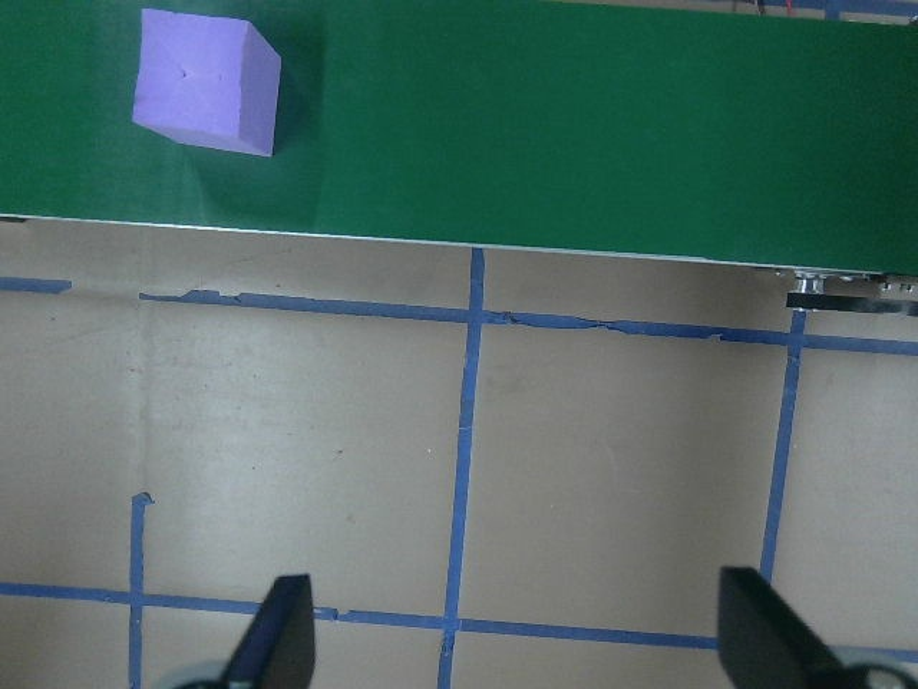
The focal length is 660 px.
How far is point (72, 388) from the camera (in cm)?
51.2
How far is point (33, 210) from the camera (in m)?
0.42
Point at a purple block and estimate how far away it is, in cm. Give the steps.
Pixel: (207, 82)
Edge pixels: (138, 75), (278, 90)
Size in the image = sqrt((278 - 138)^2 + (90 - 75)^2) = 141 px
Physical size ≈ 7.7 cm
Depth = focal length * physical size / size in the image = 660 * 7.7 / 141 = 36.0 cm
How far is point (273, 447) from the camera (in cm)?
51.4
